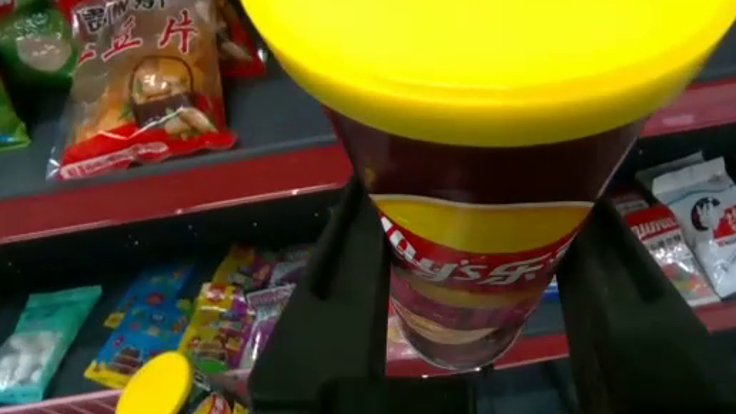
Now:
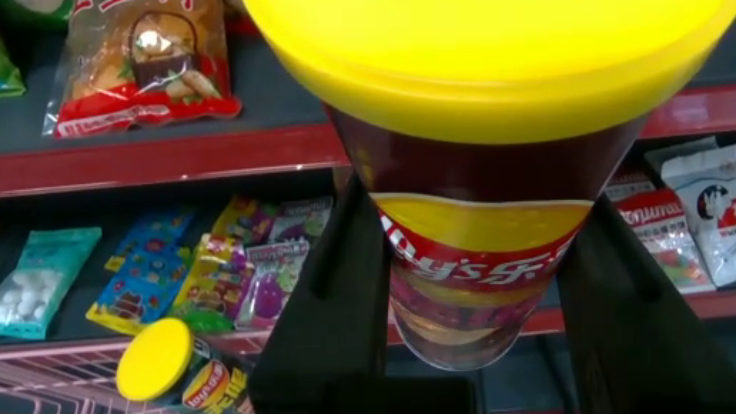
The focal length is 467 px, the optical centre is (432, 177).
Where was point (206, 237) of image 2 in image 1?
[206, 287]
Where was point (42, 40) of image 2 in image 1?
[47, 96]
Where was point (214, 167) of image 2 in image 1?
[211, 197]
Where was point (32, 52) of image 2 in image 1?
[37, 107]
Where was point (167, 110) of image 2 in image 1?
[165, 147]
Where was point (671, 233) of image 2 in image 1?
[668, 247]
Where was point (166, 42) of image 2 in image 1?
[164, 82]
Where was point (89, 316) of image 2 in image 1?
[87, 374]
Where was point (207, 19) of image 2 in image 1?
[203, 62]
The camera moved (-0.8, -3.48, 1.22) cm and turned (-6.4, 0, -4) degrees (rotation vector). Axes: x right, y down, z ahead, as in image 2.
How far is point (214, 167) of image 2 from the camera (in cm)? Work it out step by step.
In image 1: (211, 197)
Lens distortion: small
With the camera's turn undone = (211, 197) rotated by (6.4, 0, 4) degrees = (211, 129)
Shift in y = 129 - 167 = -38 px
Pixels from centre = 129 - 177 = -48 px
Depth = (focal length * move down - pixels from centre * move ahead) / shift = (467 * (-3.48) - (-48) * 1.22) / (-38) = (-1625.16 - (-58.56)) / (-38) = -1566.6 / (-38) = 41.2 cm
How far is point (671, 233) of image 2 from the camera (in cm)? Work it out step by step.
In image 1: (668, 247)
Lens distortion: small
With the camera's turn undone = (668, 247) rotated by (6.4, 0, 4) degrees = (662, 210)
Shift in y = 210 - 233 = -23 px
Pixels from centre = 210 - 177 = 33 px
Depth = (focal length * move down - pixels from centre * move ahead) / shift = (467 * (-3.48) - 33 * 1.22) / (-23) = (-1625.16 - 40.26) / (-23) = -1665.42 / (-23) = 72.4 cm
